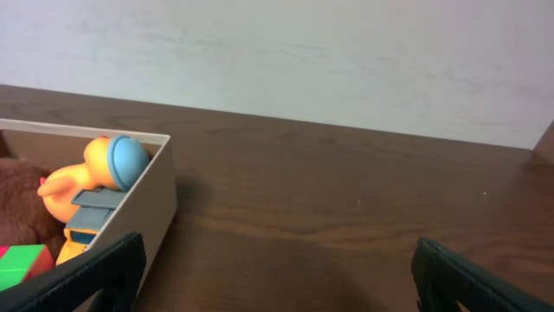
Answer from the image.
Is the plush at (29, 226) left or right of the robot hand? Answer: left
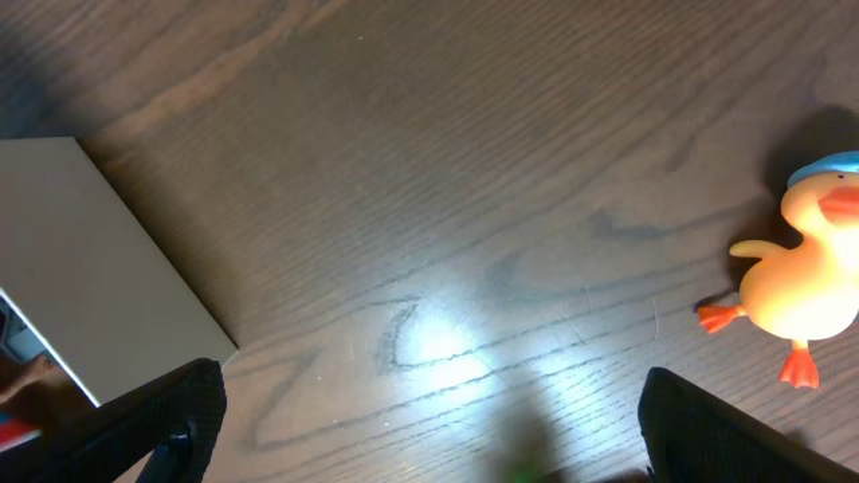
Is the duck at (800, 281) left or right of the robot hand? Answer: right
